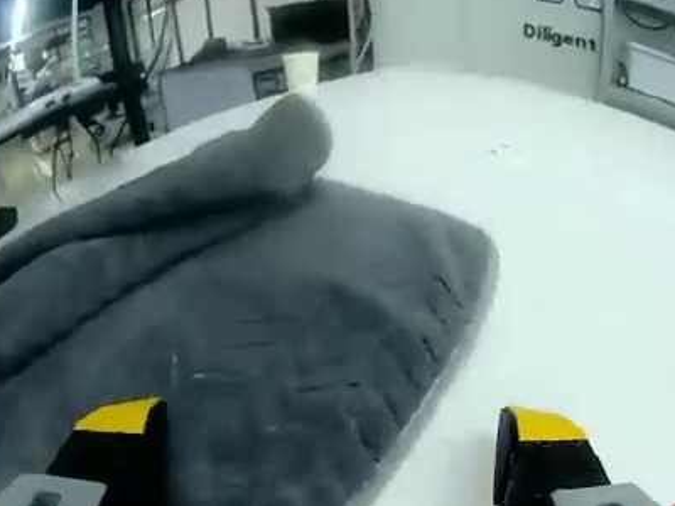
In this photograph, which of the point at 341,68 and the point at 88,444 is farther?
the point at 341,68

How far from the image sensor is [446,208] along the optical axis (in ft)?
0.87

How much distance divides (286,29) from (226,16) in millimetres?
1591

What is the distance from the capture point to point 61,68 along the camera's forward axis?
2484 mm

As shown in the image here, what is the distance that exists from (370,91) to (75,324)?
2.103 feet

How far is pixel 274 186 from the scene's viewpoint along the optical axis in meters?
0.23

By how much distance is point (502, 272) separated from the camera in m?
0.20

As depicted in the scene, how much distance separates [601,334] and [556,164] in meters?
0.25

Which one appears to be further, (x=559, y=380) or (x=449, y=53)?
(x=449, y=53)

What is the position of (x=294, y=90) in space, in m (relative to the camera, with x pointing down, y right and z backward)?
(-0.313, -0.080, -0.631)

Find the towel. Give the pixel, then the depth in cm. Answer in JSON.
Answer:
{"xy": [218, 316], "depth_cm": 17.8}

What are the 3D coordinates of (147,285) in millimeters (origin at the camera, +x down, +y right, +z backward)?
(21, -119, -201)

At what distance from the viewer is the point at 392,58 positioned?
246.0 cm

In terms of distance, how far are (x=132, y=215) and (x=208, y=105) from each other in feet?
7.55

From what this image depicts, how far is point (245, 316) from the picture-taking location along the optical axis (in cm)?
17.8

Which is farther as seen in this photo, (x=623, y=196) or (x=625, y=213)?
(x=623, y=196)

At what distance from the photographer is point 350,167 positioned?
0.34m

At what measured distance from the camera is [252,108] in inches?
23.43
